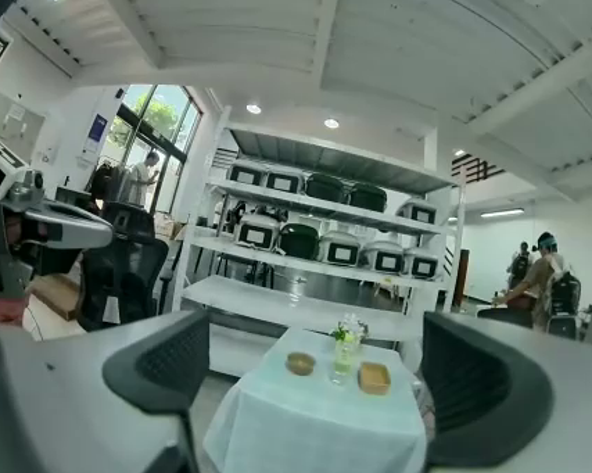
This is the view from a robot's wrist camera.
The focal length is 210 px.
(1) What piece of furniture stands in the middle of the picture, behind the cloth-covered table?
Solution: It is a white shelving unit.
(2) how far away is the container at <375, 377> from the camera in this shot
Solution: 0.76 m
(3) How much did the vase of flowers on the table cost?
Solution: The photo can't tell us what the vase of flowers cost.
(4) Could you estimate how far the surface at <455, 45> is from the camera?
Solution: 0.94 m
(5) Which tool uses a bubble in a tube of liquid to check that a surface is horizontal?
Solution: A spirit level
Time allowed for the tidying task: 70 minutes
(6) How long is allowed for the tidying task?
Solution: The tidying task is allowed 70 minutes.
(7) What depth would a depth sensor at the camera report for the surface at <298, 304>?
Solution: 1.68 m
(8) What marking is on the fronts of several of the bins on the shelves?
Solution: Dark rectangles with light outlines
